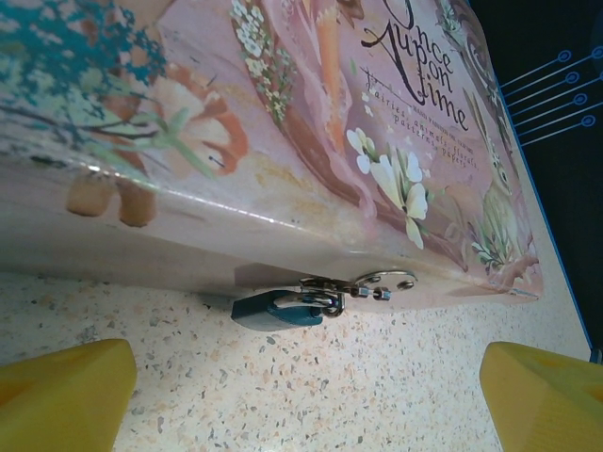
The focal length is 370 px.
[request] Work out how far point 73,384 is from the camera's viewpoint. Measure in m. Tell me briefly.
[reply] Approximately 0.071 m.
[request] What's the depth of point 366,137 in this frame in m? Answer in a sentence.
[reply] It's roughly 0.098 m from the lens.
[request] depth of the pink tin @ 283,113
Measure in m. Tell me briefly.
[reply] 0.076 m from the camera.
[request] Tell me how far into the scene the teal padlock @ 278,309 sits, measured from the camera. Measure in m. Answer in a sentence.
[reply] Its depth is about 0.119 m.
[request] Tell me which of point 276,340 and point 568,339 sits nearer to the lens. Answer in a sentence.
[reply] Point 276,340 is closer.
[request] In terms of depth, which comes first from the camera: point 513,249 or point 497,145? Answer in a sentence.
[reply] The closer one is point 513,249.
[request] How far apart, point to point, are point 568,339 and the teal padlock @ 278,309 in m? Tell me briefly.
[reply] 0.543 m or so.
